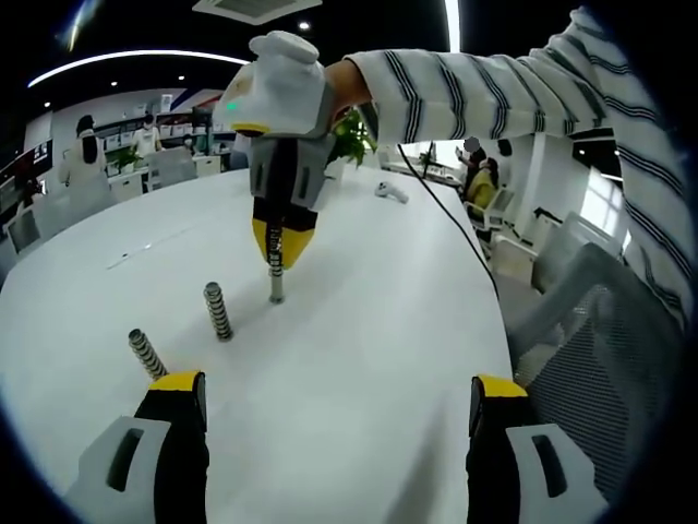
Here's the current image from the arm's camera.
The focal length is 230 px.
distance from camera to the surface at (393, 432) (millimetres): 135
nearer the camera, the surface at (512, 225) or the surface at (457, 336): surface at (457, 336)
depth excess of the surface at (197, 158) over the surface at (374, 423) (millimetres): 2224
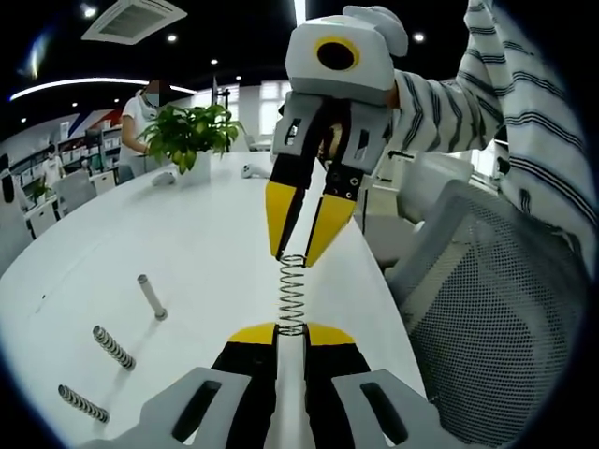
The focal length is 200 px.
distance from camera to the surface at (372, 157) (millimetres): 117
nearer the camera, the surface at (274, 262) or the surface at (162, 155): surface at (274, 262)
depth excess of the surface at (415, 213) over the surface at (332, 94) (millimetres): 960
